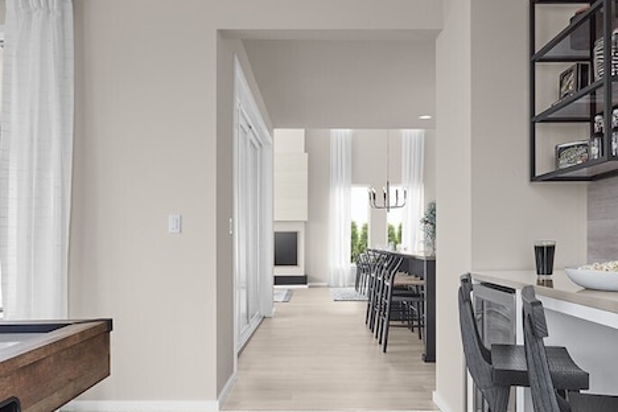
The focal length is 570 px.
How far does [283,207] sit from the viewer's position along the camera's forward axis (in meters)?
12.0

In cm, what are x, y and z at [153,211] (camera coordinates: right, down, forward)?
(-93, 4, 341)

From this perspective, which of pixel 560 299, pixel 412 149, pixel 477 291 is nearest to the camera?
pixel 560 299

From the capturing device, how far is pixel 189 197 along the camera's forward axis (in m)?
3.41

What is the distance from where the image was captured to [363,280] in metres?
10.4

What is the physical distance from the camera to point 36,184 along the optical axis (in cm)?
329

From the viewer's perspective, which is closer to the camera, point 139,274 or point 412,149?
point 139,274

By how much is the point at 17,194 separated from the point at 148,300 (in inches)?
37.9

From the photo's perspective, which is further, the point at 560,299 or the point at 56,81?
the point at 56,81

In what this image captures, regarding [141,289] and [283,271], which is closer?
[141,289]

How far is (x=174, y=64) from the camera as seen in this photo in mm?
3476

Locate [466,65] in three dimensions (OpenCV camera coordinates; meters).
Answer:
(0.81, -0.72, 2.99)

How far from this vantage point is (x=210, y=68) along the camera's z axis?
349cm

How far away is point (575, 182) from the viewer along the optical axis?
2896 mm

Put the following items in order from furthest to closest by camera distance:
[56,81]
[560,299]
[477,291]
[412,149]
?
[412,149] → [56,81] → [477,291] → [560,299]

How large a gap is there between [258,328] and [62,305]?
3361mm

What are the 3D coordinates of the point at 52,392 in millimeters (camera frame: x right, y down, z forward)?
(-587, 427, 1276)

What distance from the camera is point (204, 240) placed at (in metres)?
3.40

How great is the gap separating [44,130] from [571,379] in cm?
301

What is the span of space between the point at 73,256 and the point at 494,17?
269 cm

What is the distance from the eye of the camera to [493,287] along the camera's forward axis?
2.37 meters

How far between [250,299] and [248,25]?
135 inches

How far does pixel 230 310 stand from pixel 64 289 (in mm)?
1121
